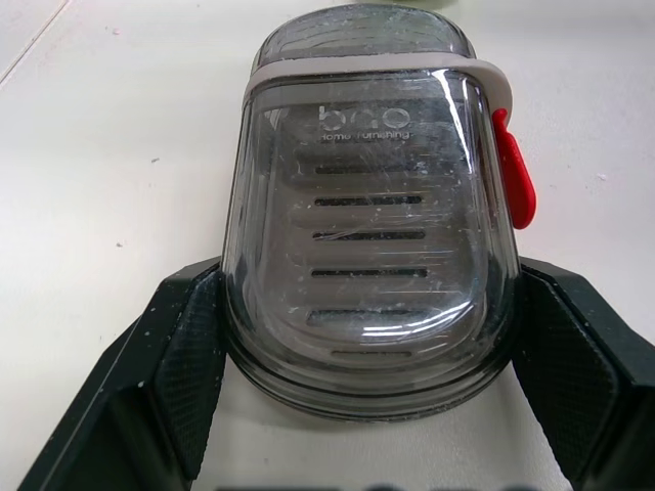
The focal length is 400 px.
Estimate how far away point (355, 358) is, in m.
0.07
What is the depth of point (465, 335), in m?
0.07
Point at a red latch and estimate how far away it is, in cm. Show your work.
Location: (519, 189)
Opposite edges: (502, 109), (527, 225)
Span in pixels = sqrt((527 - 502)^2 + (225 - 109)^2) = 119 px
Physical span: about 3.0 cm
Distance from the camera = focal length * physical span / span in pixels = 400 * 3.0 / 119 = 10.1 cm
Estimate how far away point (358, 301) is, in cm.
7.7
